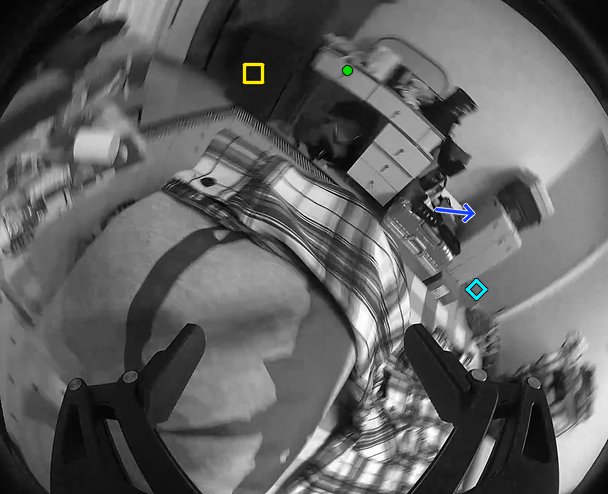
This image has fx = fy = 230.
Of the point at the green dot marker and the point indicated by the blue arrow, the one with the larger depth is the point indicated by the blue arrow.
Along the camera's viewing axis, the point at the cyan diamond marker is 68.1 inches out.
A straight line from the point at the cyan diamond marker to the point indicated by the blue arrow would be 33.1 inches long.
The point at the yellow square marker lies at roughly 46.6 inches from the camera.
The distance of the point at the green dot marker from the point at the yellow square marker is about 26.4 inches.
